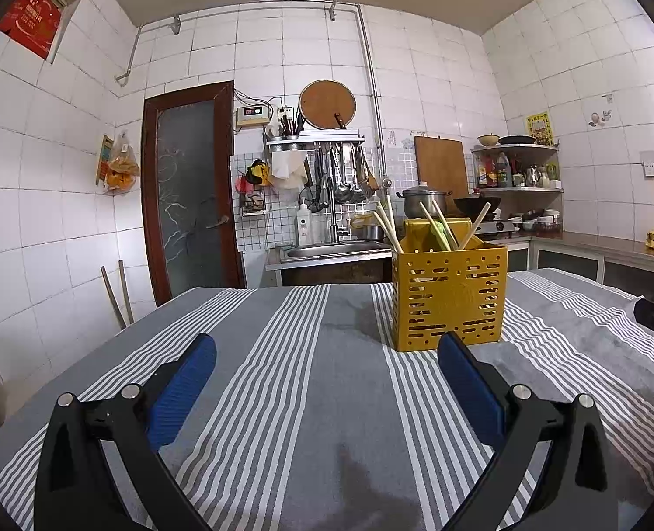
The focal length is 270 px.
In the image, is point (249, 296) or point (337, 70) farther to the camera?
point (337, 70)

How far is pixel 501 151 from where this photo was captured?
160.8 cm

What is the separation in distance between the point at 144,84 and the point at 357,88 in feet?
4.985

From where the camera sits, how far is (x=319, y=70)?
147.0cm

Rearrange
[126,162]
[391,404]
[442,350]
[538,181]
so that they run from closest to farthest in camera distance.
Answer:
[442,350]
[391,404]
[126,162]
[538,181]

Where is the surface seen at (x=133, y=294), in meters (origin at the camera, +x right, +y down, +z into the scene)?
(-1.304, 0.204, 1.477)

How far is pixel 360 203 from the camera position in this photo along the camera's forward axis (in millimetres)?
1626

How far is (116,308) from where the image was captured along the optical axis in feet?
4.184

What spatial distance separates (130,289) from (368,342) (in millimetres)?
1775

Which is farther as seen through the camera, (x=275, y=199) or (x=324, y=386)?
(x=275, y=199)

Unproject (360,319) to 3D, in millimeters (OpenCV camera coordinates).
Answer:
(54, 88, 437)

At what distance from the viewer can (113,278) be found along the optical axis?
1.321 m

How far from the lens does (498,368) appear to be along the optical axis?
248 millimetres

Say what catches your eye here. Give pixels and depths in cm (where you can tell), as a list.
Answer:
- striped tablecloth (290, 375): 29.0 cm
- sink (334, 248)
- door (190, 191): 148.3 cm
- green utensil (440, 235): 33.9 cm
- yellow slotted utensil holder (449, 294): 30.9 cm

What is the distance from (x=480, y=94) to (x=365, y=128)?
124.0 centimetres

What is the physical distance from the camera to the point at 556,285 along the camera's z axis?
448 millimetres

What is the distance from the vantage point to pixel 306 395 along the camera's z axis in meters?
0.251

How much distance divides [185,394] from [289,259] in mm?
1033
